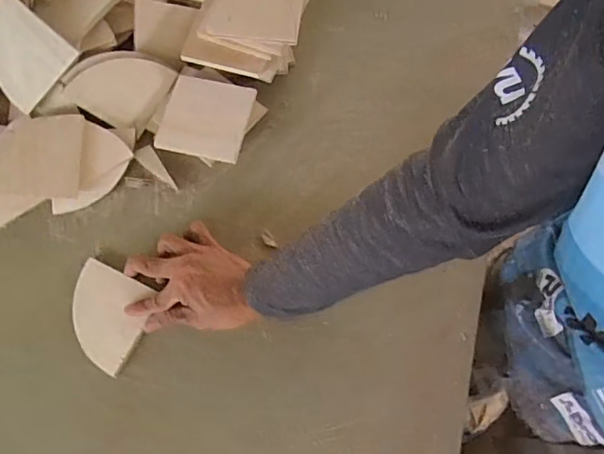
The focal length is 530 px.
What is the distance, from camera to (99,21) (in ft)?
2.118

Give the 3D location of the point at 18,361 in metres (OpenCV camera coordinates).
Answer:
(-0.310, 0.147, 0.609)

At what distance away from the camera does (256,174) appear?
654 mm

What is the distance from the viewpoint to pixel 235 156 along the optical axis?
25.08 inches

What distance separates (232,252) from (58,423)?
0.252 metres

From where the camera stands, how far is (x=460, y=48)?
673 mm

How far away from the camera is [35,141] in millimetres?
617

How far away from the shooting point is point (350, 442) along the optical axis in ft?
1.847

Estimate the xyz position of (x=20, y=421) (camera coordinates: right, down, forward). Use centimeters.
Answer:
(-29.4, 20.3, 58.6)

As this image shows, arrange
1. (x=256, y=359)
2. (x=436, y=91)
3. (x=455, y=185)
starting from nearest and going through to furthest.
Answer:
(x=455, y=185), (x=256, y=359), (x=436, y=91)

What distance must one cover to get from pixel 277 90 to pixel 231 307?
0.292 meters

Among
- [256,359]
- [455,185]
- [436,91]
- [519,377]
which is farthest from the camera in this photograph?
[436,91]

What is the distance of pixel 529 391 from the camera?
1.682 feet

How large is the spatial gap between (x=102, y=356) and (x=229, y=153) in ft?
0.868

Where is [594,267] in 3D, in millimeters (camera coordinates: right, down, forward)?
(190, 26, 336)

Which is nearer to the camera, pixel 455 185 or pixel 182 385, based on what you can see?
pixel 455 185

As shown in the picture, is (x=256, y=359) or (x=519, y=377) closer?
(x=519, y=377)

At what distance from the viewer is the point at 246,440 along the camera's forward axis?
568mm

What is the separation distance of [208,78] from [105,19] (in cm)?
14.1

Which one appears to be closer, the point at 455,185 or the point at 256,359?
the point at 455,185

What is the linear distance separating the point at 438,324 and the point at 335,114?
29.2 centimetres

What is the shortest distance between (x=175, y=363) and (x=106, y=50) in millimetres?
380

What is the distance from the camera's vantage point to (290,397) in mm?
583
